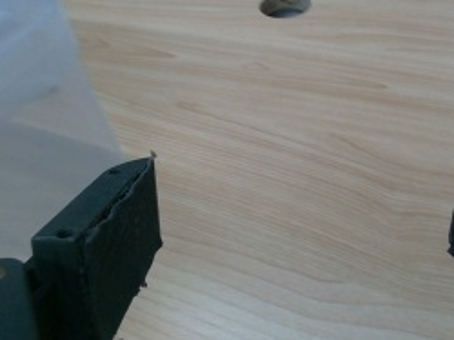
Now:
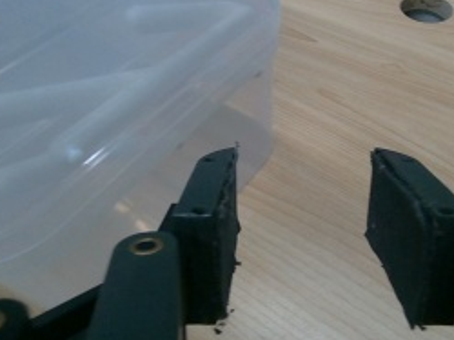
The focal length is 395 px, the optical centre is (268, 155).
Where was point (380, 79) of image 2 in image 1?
[242, 79]
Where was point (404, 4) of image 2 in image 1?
[264, 6]
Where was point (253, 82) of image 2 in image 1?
[58, 101]
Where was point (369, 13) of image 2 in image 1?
[229, 19]
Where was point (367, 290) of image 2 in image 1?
[238, 308]
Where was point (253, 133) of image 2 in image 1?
[86, 160]
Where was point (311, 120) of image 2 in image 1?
[171, 136]
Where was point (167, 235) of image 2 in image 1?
on the gripper
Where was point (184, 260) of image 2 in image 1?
on the gripper
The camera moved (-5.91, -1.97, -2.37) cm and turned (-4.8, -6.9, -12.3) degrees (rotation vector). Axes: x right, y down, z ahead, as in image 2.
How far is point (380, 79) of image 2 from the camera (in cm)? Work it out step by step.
Same point in image 1: (242, 79)
Lens distortion: small
Without the rotation = (242, 79) rotated by (4.8, 6.9, 12.3) degrees = (310, 45)
Disparity in x = 310 - 380 = -70 px
Pixels from centre = 310 - 268 = 42 px
Depth = (focal length · move right - pixels from centre · move ahead) / disparity = (395 · (-5.91) - 42 · (-2.37)) / (-70) = (-2334.45 - (-99.54)) / (-70) = -2234.91 / (-70) = 31.9 cm
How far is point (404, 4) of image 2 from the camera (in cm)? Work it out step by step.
Same point in image 1: (264, 6)
Lens distortion: small
Without the rotation = (264, 6) rotated by (4.8, 6.9, 12.3) degrees = (349, -27)
Disparity in x = 349 - 404 = -55 px
Pixels from centre = 349 - 268 = 81 px
Depth = (focal length · move right - pixels from centre · move ahead) / disparity = (395 · (-5.91) - 81 · (-2.37)) / (-55) = (-2334.45 - (-191.97)) / (-55) = -2142.48 / (-55) = 39.0 cm
